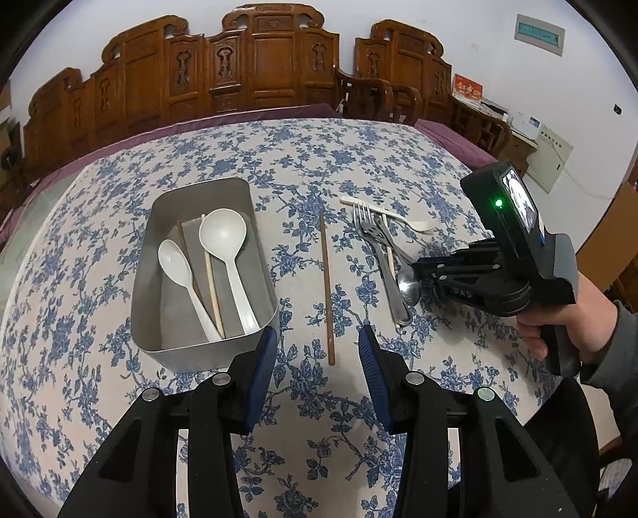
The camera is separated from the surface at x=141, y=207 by 12.5 in.
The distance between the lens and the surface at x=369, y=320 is 9.2 in.
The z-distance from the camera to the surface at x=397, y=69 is 40.8 in.
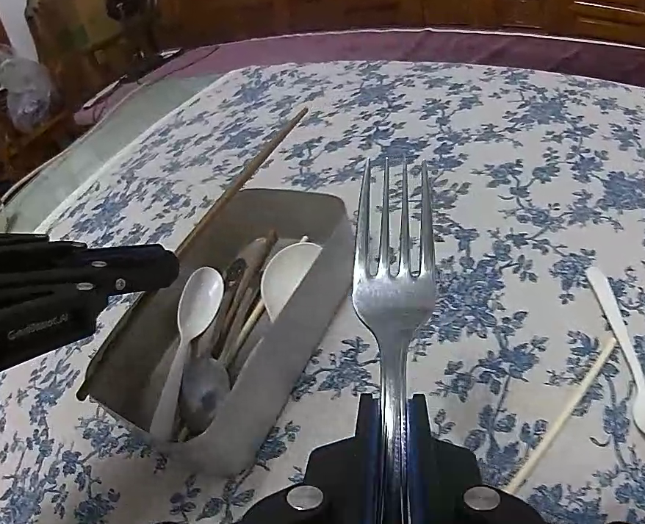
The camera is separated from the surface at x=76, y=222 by 21.9 in.
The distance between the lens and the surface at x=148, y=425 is 11.6 in.
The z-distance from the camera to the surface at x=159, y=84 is 38.0 in.
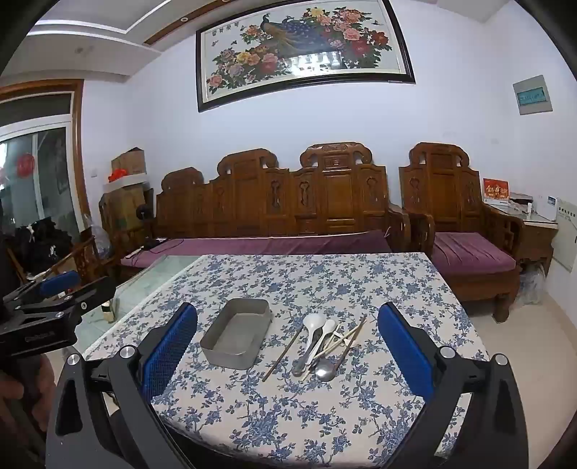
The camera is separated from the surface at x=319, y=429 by 10.4 in.
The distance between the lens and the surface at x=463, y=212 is 50.0 in.
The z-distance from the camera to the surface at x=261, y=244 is 59.5 in.
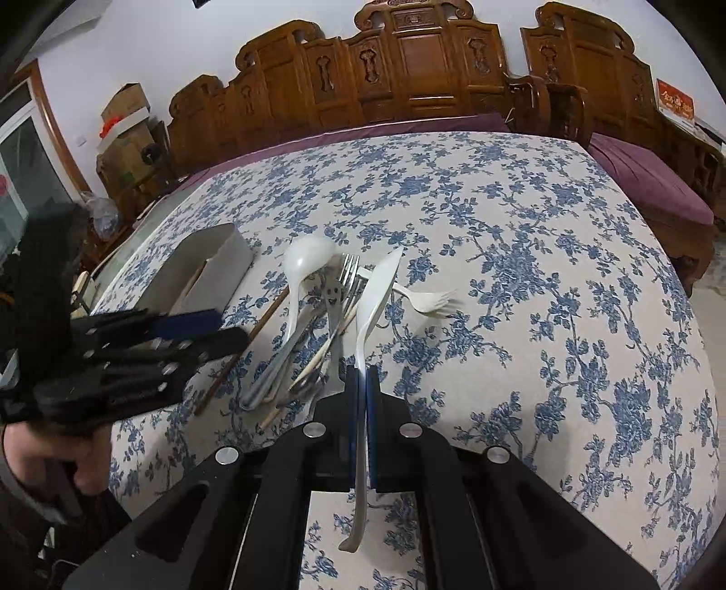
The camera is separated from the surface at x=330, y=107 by 42.9 in.
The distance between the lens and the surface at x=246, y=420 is 8.2 in.
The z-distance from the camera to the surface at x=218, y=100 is 46.2 in.
